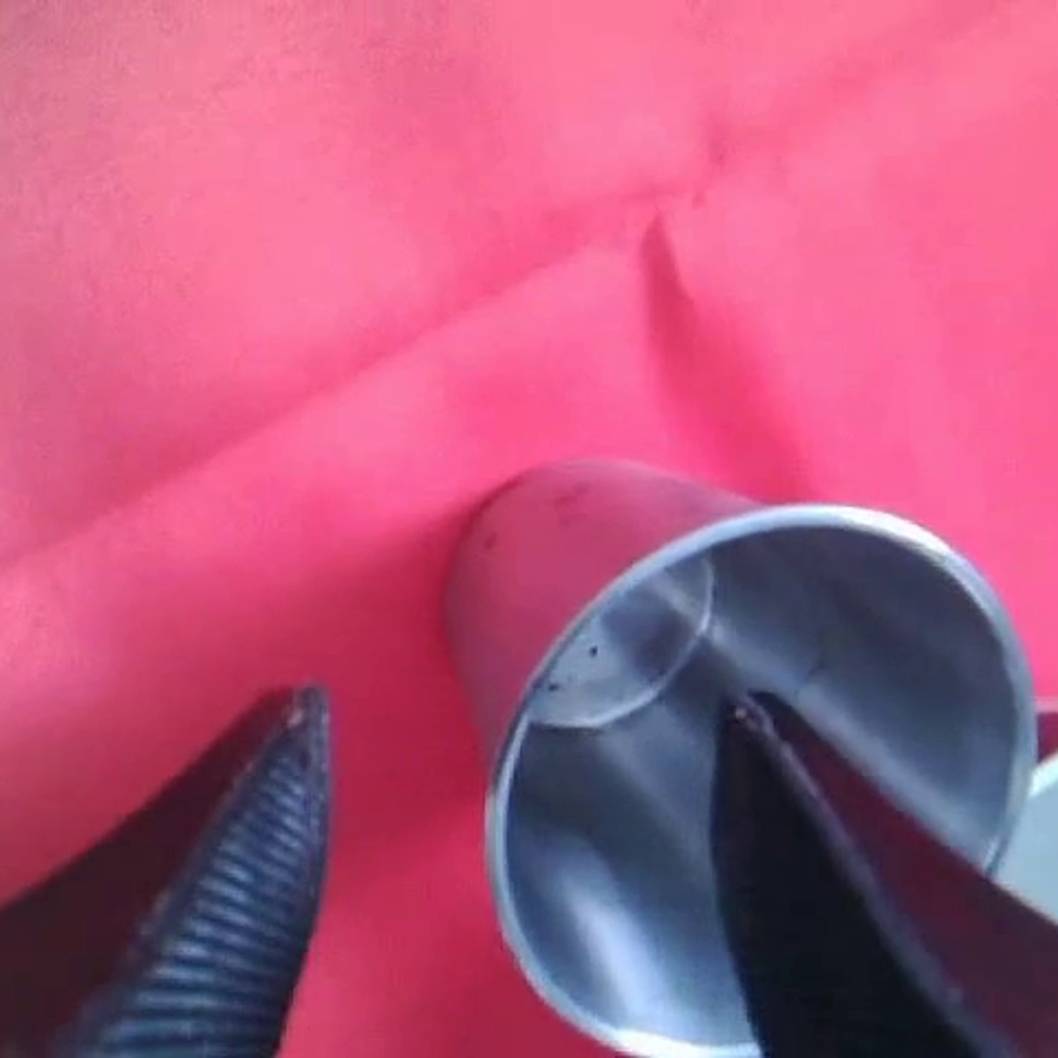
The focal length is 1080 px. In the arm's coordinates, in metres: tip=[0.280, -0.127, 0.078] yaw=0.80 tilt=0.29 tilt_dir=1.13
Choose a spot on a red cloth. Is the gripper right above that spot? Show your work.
Red cloth: pixel (210, 292)
Going straight down, the gripper lands at: (405, 536)
Error right in the image ≈ -0.031 m
Error up in the image ≈ 0.045 m
Image right, in the arm's axes = (cos(yaw), sin(yaw)) = (cos(0.80), sin(0.80)) = (0.697, 0.717)
Image up, in the arm's axes = (-sin(yaw), cos(yaw)) = (-0.717, 0.697)
Move = error right · image right + error up · image up = -0.031 · (0.697, 0.717) + 0.045 · (-0.717, 0.697) = (-0.054, 0.009) m
Goal = tip + move = (0.280, -0.127) + (-0.054, 0.009) = (0.226, -0.118) m
Length of the move = √((-0.054)² + 0.009²) = 0.055 m
Lined up (within 0.02 m)? 0.055 ≥ 0.02, so no
